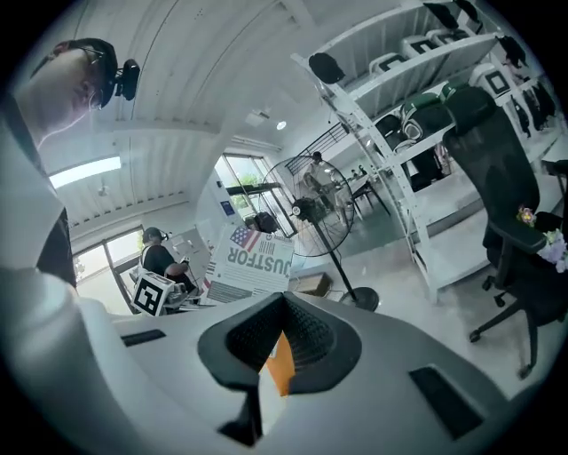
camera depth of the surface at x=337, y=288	1.52 metres
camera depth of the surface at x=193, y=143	1.77 metres
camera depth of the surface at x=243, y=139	5.10 metres
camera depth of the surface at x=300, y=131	6.20 metres
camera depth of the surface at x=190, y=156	2.00 metres
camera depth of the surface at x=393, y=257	1.20 metres
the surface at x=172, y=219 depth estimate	2.46 metres
